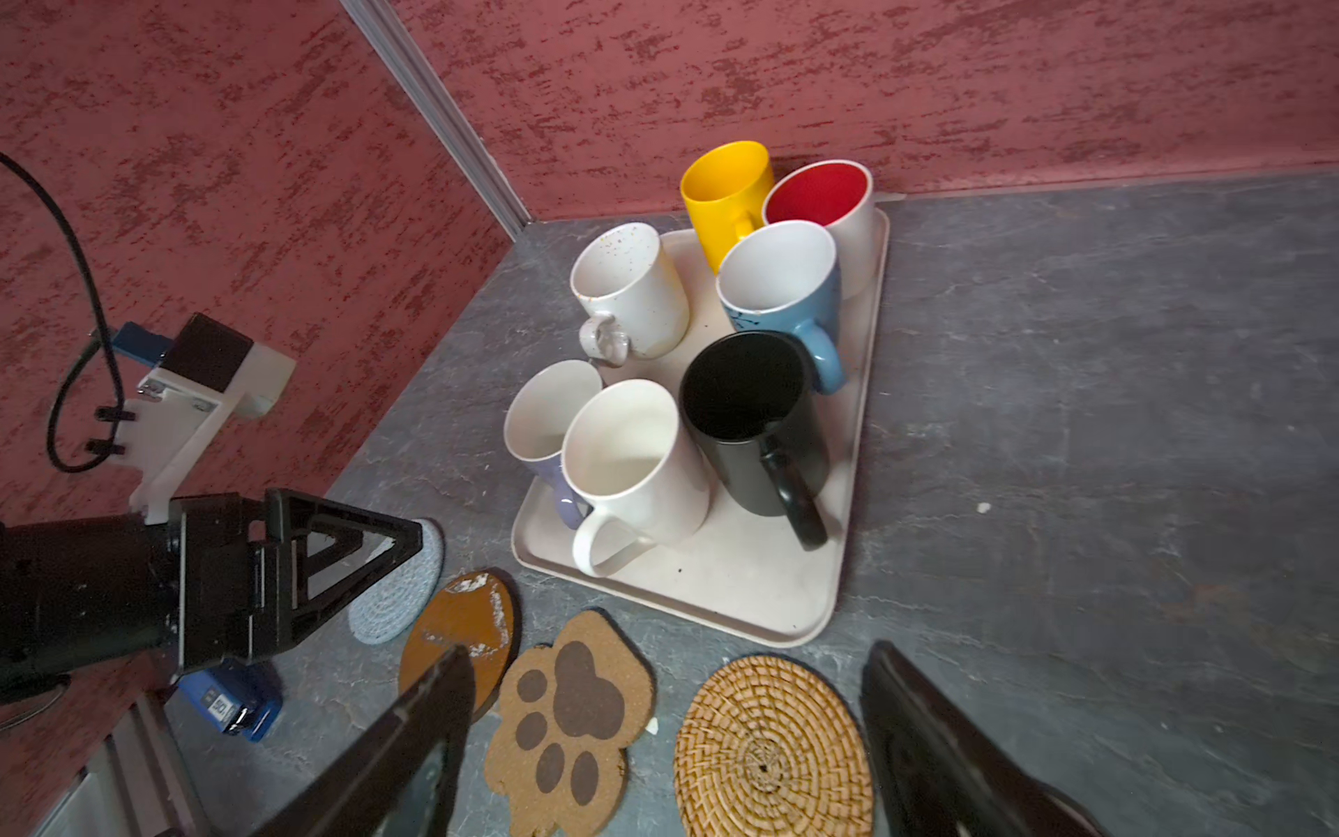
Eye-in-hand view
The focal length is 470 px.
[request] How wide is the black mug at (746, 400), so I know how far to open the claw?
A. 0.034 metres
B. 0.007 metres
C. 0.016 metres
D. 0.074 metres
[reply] D. 0.074 metres
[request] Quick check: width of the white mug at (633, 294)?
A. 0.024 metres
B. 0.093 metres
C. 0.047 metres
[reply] B. 0.093 metres
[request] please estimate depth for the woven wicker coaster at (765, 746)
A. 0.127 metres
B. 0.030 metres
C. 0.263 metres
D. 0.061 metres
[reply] C. 0.263 metres
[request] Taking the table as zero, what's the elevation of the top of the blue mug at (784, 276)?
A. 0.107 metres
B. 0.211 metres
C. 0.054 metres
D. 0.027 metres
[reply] A. 0.107 metres
